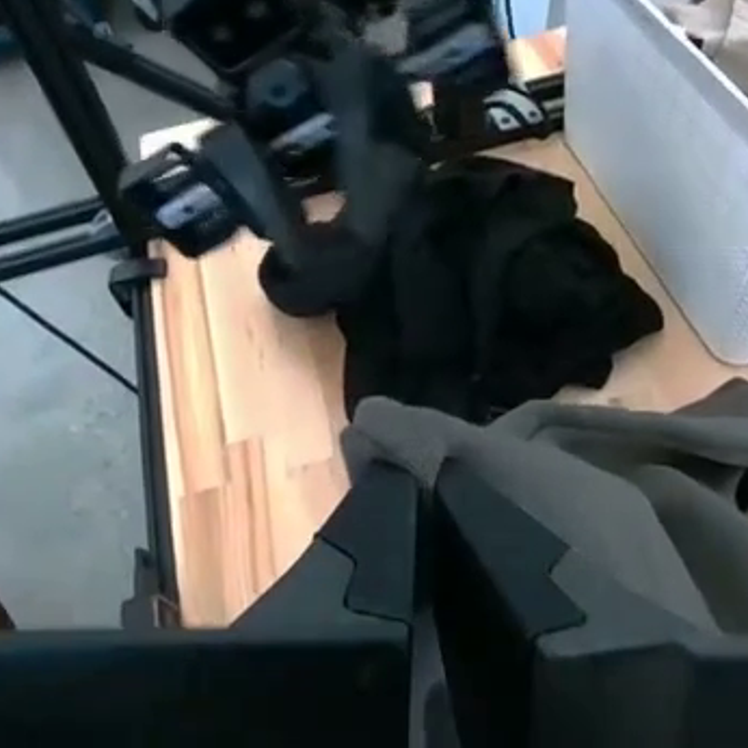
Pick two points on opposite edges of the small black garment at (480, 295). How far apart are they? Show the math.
Actual span: about 22.8 cm
Opposite edges: (346, 360), (599, 238)
Apparent span = sqrt((599 - 346)^2 + (360 - 238)^2) = 281 px
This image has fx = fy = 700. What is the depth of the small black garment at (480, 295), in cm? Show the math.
Distance = focal length * actual span / apparent span = 700 * 22.8 / 281 = 56.8 cm
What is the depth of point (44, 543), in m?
1.359
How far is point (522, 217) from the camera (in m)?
0.538
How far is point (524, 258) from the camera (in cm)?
52.6
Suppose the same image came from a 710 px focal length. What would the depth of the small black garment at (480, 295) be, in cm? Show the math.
Distance = focal length * actual span / apparent span = 710 * 22.8 / 281 = 57.6 cm
